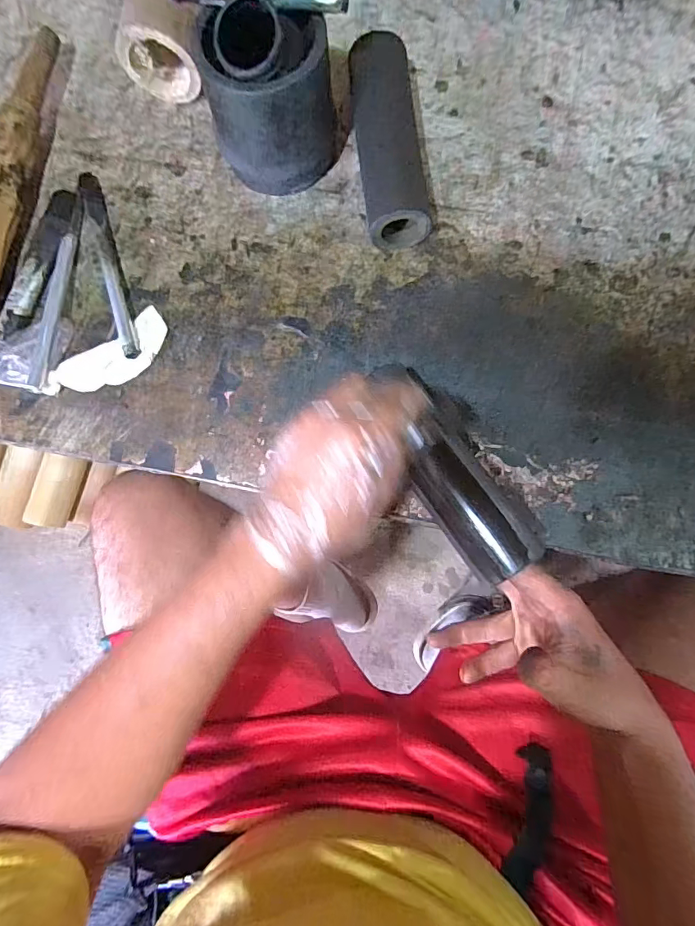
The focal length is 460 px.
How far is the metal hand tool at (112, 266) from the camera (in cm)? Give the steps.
Edges: (83, 173), (130, 359)
Actual size parallel to the image plane ≈ 17.2 cm
Size in the image = √((130 − 83)² + (359 − 173)²) = 192 px
Distance from the camera = focal length × actual size ÷ size in the image = 460 × 17.2 ÷ 192 = 41.2 cm
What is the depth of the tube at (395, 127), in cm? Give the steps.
Edges: (372, 30), (404, 249)
Actual size parallel to the image plane ≈ 19.6 cm
Size in the image = √((404 − 372)² + (249 − 30)²) = 221 px
Distance from the camera = focal length × actual size ÷ size in the image = 460 × 19.6 ÷ 221 = 40.8 cm
